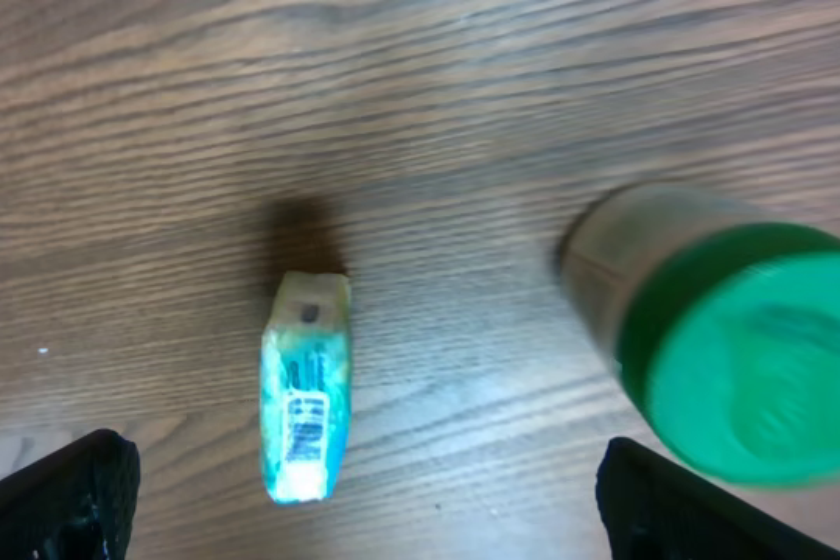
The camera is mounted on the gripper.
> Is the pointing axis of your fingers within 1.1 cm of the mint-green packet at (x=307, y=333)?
nope
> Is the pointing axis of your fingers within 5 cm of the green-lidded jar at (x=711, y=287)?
nope
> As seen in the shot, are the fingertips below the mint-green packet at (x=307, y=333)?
yep
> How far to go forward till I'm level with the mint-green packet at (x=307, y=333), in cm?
7.0 cm
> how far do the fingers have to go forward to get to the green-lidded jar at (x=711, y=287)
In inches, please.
1.4 in
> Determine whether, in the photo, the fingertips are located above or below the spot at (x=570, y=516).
above
